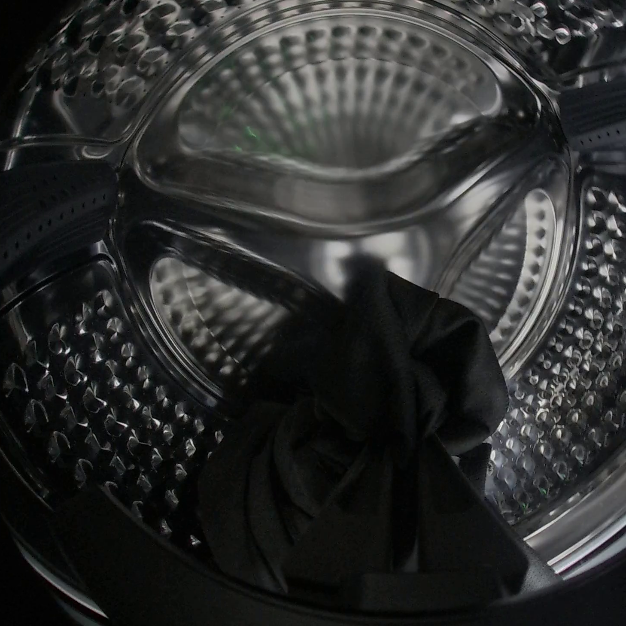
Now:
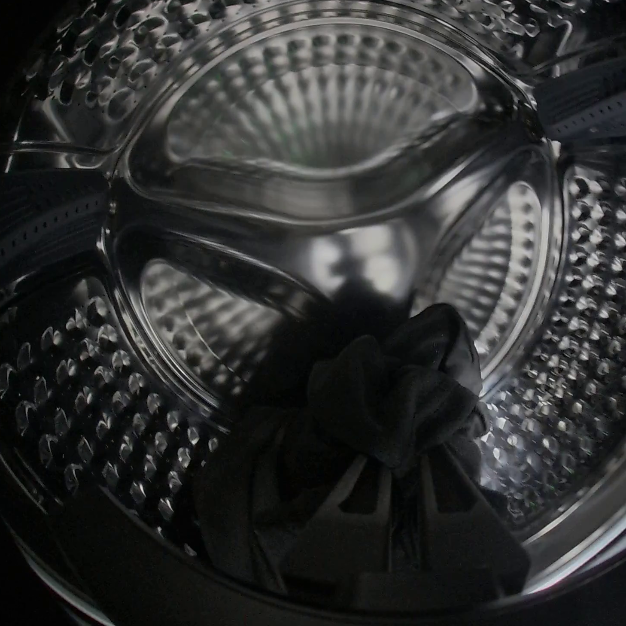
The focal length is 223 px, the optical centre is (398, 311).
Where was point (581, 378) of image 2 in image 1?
[581, 388]
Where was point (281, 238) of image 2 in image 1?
[293, 237]
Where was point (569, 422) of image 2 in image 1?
[565, 429]
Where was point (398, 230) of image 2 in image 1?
[413, 235]
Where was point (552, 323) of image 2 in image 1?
[557, 331]
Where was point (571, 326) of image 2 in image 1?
[576, 336]
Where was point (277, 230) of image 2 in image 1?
[289, 229]
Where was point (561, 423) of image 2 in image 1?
[557, 430]
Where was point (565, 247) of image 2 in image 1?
[577, 257]
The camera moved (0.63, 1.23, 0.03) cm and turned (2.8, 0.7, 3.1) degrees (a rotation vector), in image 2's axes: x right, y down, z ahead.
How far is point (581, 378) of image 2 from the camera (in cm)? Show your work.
Same point in image 1: (581, 388)
Lens distortion: too large to triangulate
Depth ≈ 20.8 cm
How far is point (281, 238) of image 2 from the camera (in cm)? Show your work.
Same point in image 1: (293, 237)
Lens distortion: too large to triangulate
Depth ≈ 14.9 cm
